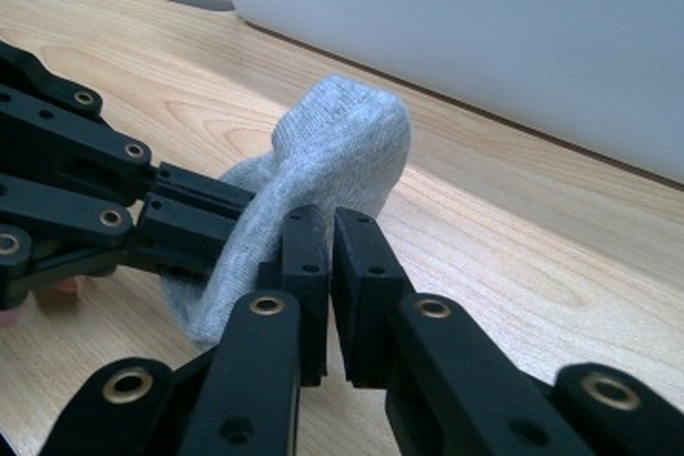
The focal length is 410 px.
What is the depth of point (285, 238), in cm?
8.3
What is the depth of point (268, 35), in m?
0.25
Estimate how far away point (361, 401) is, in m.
0.12
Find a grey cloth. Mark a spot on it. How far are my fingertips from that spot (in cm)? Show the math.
Where the fingertips would meet: pixel (324, 251), depth ≈ 11.2 cm
Grey cloth: pixel (333, 166), depth ≈ 8.9 cm
Forward = object depth - fingertip depth = 8.9 - 11.2 = -2.3 cm
Right of the fingertips ≈ 0.0 cm
Down from the fingertips ≈ -2.0 cm
Straight-line distance = √(forward² + right² + down²) = √((-2.3)² + 0.0² + (-2.0)²) = 3.0 cm
